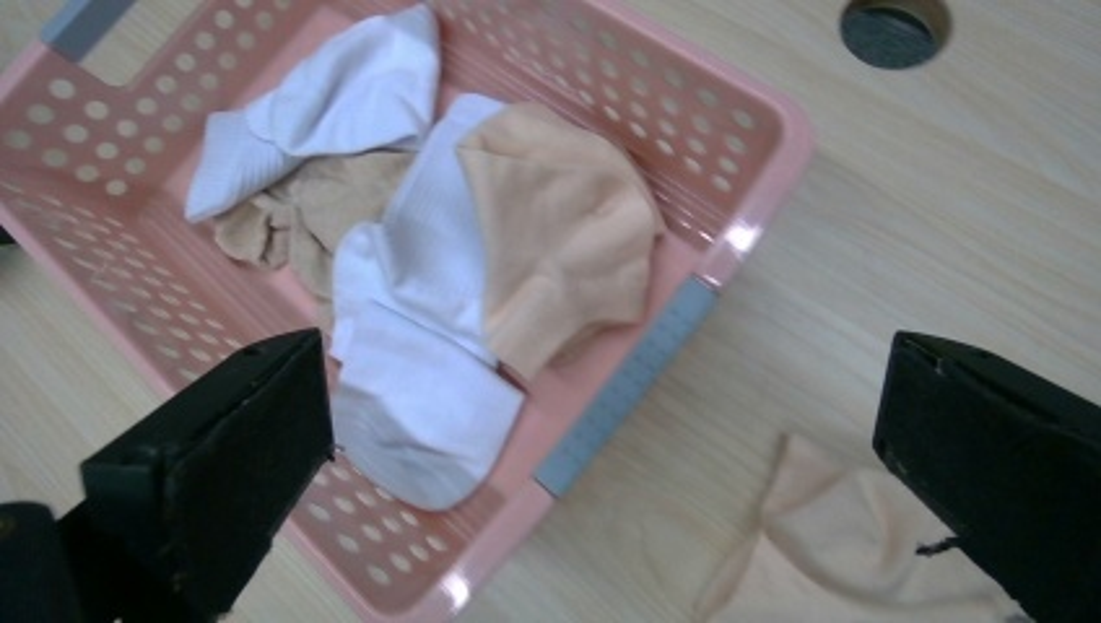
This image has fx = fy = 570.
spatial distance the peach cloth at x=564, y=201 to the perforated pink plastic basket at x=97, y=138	23.8 centimeters
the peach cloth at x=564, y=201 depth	23.6 centimeters
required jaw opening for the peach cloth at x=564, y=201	7.7 centimeters
